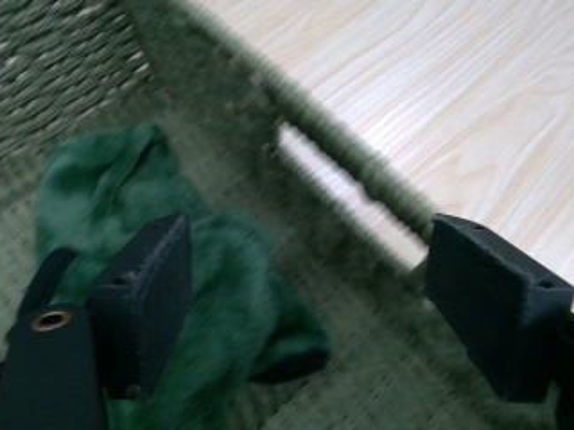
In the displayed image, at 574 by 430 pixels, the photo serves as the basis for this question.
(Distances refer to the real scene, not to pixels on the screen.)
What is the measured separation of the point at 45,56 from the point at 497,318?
26.5 cm

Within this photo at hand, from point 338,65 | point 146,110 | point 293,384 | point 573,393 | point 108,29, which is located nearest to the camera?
point 573,393

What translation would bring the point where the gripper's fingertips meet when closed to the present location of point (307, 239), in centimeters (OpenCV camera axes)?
(0.6, 0.7, 11.8)

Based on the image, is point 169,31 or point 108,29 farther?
point 108,29

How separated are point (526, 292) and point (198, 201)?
197 millimetres

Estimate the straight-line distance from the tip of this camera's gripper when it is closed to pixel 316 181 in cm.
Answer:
7.6

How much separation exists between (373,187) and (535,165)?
184 millimetres

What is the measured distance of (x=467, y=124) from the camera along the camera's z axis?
282 millimetres

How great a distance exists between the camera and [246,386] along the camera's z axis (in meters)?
0.202

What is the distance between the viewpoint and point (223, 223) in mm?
179

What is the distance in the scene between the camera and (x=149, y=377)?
74 mm

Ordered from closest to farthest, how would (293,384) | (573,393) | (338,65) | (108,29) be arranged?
(573,393) → (293,384) → (108,29) → (338,65)

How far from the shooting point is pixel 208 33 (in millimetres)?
183

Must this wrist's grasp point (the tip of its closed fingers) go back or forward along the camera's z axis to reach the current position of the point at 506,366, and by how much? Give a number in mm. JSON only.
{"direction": "back", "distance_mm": 40}

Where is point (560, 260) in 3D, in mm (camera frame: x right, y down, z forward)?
(166, 28, 240)

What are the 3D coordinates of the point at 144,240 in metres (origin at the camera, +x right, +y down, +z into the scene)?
(-0.032, 0.006, 0.085)

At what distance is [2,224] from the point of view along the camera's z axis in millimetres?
239

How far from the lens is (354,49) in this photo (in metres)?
0.314

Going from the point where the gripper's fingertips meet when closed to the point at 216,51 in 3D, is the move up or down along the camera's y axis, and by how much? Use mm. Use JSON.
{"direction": "up", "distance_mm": 88}

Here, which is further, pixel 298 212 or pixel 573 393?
pixel 298 212

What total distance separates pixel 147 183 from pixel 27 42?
105 mm

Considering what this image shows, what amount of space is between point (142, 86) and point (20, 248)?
0.455ft

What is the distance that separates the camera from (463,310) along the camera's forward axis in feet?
0.288

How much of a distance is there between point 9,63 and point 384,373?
0.271 metres

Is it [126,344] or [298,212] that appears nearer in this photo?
[126,344]

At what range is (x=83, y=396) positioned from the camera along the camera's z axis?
5.0 cm

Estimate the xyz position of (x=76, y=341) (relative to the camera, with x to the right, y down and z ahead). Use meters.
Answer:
(-0.033, 0.020, 0.060)
